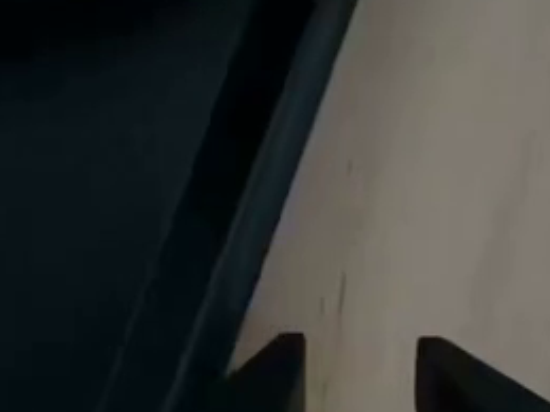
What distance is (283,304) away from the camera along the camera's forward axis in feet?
0.552

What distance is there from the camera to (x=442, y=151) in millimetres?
182

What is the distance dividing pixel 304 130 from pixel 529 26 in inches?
3.15

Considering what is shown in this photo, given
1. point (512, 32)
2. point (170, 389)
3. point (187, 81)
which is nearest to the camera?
point (170, 389)

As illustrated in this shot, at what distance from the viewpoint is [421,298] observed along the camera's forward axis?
0.175m

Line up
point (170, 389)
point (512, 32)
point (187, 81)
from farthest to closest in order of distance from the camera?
1. point (512, 32)
2. point (187, 81)
3. point (170, 389)

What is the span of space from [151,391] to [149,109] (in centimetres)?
6.5

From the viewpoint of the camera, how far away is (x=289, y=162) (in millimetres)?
156

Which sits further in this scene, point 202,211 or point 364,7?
point 364,7

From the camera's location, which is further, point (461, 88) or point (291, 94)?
point (461, 88)

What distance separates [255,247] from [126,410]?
0.046 m

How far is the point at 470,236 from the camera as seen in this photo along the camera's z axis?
18.0cm

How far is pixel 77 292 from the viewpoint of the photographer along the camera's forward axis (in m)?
0.157

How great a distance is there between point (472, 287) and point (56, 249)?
10.4 cm

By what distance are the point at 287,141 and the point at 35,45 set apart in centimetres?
6.3

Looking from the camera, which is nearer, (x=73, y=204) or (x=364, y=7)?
(x=73, y=204)

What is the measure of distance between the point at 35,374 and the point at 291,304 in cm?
6.1

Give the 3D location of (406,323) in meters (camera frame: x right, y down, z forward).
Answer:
(0.034, 0.030, 0.173)

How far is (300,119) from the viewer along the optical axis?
6.19 inches

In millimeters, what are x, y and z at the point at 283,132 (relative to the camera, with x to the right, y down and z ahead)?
(2, -16, 156)

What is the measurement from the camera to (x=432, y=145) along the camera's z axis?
0.182 meters

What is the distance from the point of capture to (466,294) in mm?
177

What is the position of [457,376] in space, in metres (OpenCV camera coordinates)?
(0.023, 0.022, 0.085)
